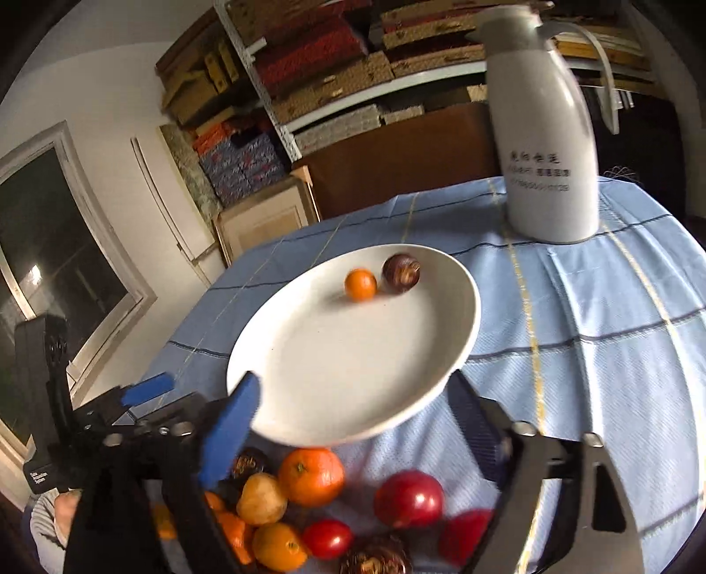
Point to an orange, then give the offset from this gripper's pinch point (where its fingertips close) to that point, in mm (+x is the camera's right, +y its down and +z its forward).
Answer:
(311, 476), offset (-28, 72, 13)

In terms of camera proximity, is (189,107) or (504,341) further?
(189,107)

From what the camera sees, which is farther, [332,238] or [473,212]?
[332,238]

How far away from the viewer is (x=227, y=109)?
3.658 ft

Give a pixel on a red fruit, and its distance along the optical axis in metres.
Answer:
(409, 498), 0.112 metres

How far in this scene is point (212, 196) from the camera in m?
1.391

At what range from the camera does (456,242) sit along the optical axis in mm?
347

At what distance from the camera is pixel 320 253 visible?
1.589ft

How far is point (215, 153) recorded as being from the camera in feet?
4.036

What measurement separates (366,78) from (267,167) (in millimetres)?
681

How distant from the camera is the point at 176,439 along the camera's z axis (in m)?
0.063

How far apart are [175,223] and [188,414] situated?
1444 mm

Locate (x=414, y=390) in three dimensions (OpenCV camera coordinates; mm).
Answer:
(44, 66, 190)

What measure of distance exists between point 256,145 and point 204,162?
1.297 ft

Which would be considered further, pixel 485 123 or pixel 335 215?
pixel 335 215

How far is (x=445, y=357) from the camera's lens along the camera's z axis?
0.638ft

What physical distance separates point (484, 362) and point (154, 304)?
141.0 centimetres

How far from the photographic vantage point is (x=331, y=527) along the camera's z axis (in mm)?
119

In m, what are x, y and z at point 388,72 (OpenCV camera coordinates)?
(0.130, -0.874, 0.763)

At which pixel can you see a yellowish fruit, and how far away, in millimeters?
[261, 498], 137 millimeters
